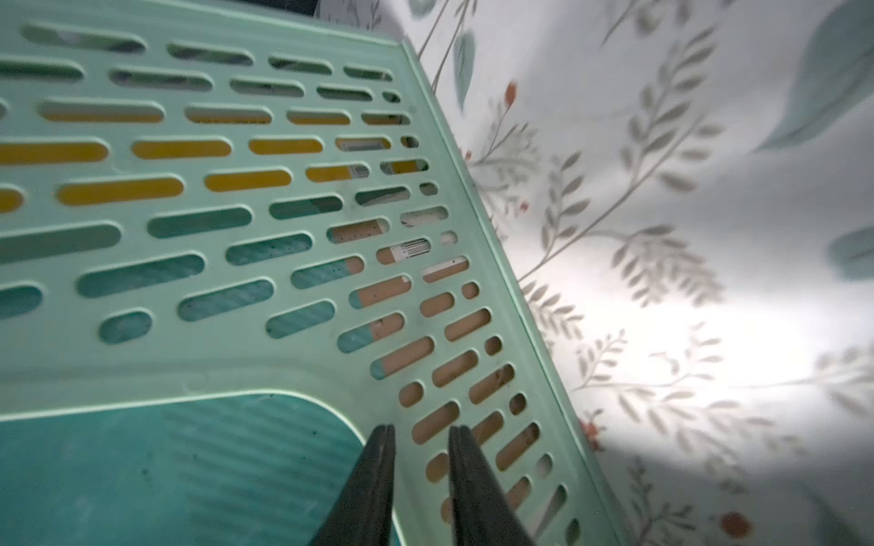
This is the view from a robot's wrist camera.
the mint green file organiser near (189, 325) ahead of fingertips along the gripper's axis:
9 millimetres
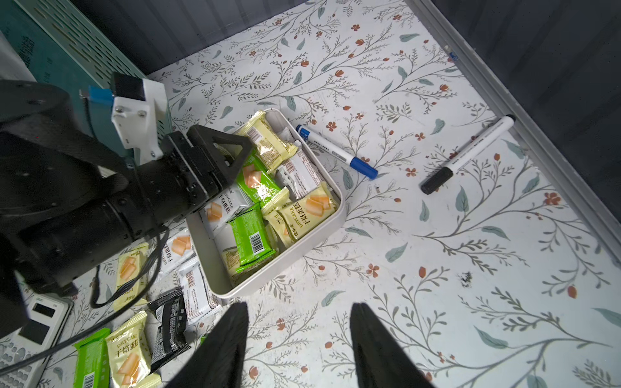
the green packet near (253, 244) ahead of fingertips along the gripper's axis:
156 millimetres
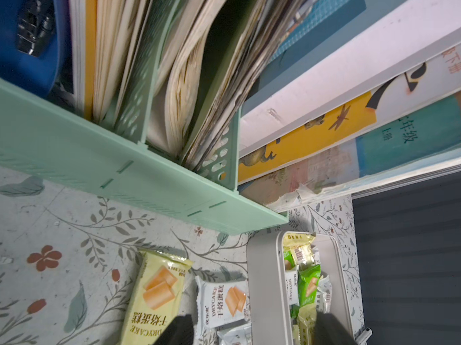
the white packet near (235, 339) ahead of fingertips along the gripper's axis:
93 millimetres
